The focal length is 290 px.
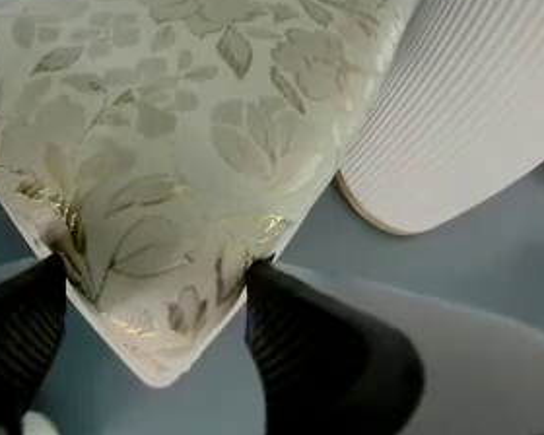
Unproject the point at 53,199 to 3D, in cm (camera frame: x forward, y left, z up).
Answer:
(7.5, 6.5, 0.2)

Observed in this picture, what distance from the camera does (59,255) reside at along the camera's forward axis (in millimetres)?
77

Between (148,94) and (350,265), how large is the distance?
54.8cm

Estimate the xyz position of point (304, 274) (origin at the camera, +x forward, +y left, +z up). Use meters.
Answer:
(0.086, -0.009, -0.015)

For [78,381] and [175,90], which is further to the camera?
[78,381]

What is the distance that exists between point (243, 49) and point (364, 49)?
58 mm

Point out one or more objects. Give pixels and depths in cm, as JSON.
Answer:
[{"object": "stool", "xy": [177, 80], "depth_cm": 9.2}]

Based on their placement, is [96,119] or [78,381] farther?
[78,381]

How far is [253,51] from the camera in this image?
10.3 centimetres

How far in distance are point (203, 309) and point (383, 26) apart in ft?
0.488

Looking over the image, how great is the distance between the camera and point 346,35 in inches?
4.71

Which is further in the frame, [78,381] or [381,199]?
[381,199]

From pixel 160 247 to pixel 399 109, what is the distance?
1.494 feet

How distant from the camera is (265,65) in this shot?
4.07 inches

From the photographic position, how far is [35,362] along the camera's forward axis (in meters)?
0.065

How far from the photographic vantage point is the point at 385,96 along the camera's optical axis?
455mm

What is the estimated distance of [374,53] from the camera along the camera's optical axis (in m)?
0.125

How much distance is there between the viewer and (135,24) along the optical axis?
9.1 cm
